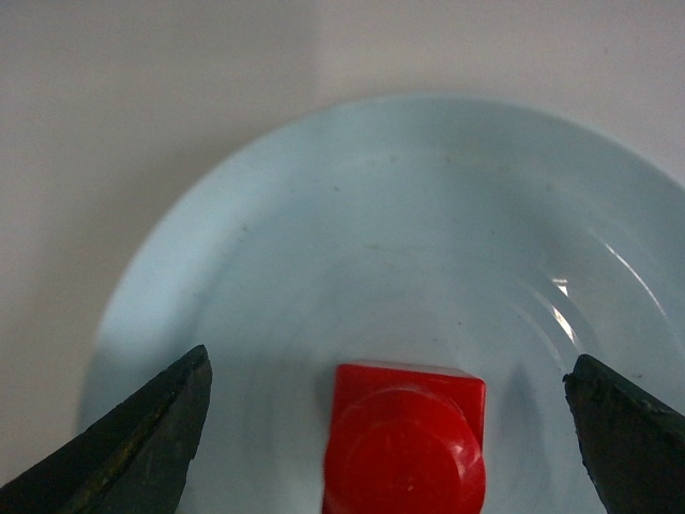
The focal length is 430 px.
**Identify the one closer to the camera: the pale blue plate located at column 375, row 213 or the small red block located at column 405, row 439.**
The small red block.

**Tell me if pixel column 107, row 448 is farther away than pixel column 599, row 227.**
No.

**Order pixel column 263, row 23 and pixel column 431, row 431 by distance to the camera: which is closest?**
Pixel column 431, row 431.

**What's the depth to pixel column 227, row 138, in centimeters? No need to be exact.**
15 centimeters.

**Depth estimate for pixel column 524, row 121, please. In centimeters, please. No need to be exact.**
12 centimeters.

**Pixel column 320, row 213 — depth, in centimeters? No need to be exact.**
14 centimeters.

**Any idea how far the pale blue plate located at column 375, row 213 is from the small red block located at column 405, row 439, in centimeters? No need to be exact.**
8 centimeters.

